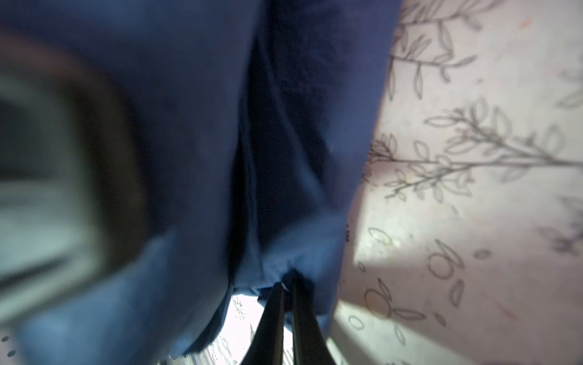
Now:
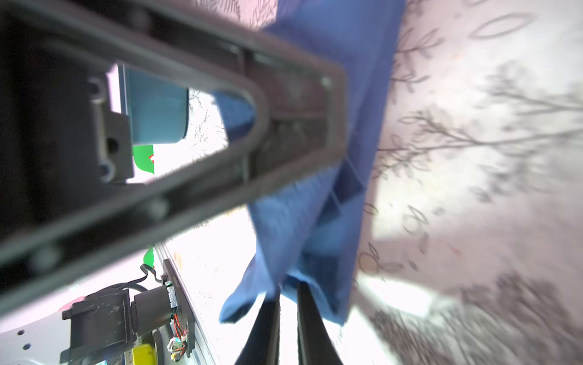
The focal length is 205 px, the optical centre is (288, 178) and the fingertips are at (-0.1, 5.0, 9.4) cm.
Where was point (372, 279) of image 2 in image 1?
[382, 325]
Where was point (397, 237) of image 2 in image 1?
[418, 278]
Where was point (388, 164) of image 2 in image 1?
[408, 181]
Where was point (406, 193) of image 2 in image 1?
[433, 222]
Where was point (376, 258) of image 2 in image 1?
[387, 299]
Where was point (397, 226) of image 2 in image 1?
[419, 265]
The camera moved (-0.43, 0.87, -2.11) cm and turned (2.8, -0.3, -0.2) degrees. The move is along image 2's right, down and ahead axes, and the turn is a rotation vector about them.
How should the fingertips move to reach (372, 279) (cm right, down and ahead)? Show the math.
Same point in image 1: (382, 325)
Lens distortion: small
With the camera's turn undone = (382, 325) rotated by (-2.8, 0.3, 0.2) degrees = (386, 341)
Disparity in y = 341 - 279 = 62 px
Pixels from centre = 341 - 178 = 163 px
Depth = (focal length * move down - pixels from centre * move ahead) / disparity = (205 * 0.87 - 163 * (-2.11)) / 62 = (178.35 - (-343.93)) / 62 = 522.28 / 62 = 8.4 cm
Right of the camera ~ 3.5 cm
Down from the camera ~ 3.9 cm
From the fingertips = (right, down, depth) - fingertips = (3.5, 3.9, 8.4) - (-0.1, 5.0, 9.4) = (3.6, -1.1, -1.0) cm
Would the fingertips close on that exact spot? maybe
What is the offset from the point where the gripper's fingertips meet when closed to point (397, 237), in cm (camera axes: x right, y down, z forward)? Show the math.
Same point in image 1: (418, 278)
Lens distortion: small
With the camera's turn undone = (418, 278) rotated by (-2.8, 0.3, 0.2) degrees = (423, 292)
Disparity in y = 292 - 237 = 55 px
Pixels from centre = 292 - 178 = 114 px
Depth = (focal length * move down - pixels from centre * move ahead) / disparity = (205 * 0.87 - 114 * (-2.11)) / 55 = (178.35 - (-240.54)) / 55 = 418.89 / 55 = 7.6 cm
Right of the camera = (x - centre x) * depth / focal length = (397 - 288) * 7.6 / 205 = 4.0 cm
Down from the camera = (y - centre y) * depth / focal length = (237 - 178) * 7.6 / 205 = 2.2 cm
From the fingertips = (right, down, depth) - fingertips = (4.0, 2.2, 7.6) - (-0.1, 5.0, 9.4) = (4.1, -2.8, -1.8) cm
Would the fingertips close on that exact spot? no
